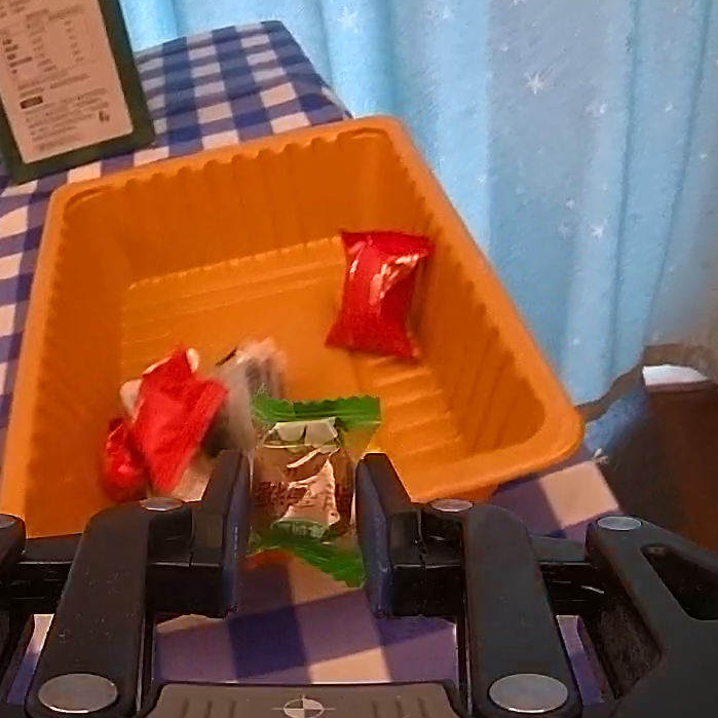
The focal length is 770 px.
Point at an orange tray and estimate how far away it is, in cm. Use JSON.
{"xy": [203, 251], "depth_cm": 46.2}
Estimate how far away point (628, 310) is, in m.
1.10
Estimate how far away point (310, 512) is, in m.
0.13
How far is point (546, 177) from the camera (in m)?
0.94
